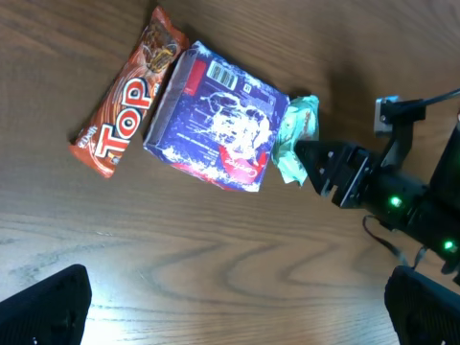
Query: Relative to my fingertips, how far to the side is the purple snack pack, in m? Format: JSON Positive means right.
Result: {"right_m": -0.021}
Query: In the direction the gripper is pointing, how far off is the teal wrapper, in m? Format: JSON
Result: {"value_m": 0.305}
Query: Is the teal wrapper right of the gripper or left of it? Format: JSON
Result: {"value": "right"}
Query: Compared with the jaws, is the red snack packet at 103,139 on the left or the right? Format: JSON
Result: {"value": "left"}
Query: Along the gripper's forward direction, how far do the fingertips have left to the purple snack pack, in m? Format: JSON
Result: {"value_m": 0.237}
